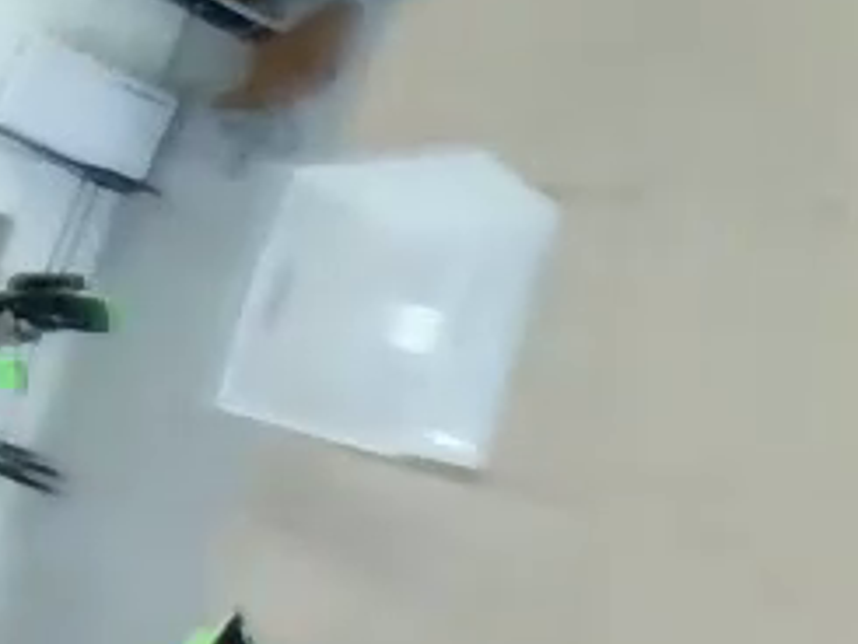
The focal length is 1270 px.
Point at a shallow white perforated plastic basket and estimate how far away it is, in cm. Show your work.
Location: (390, 299)
Edges: (347, 443), (434, 151)
Size in the image = sqrt((434 - 347)^2 + (443 - 151)^2) = 305 px
Actual size: about 23.6 cm
Distance = focal length * actual size / size in the image = 1270 * 23.6 / 305 = 98.3 cm
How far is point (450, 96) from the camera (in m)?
1.051
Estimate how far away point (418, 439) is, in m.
0.909
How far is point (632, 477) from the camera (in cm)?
73.7
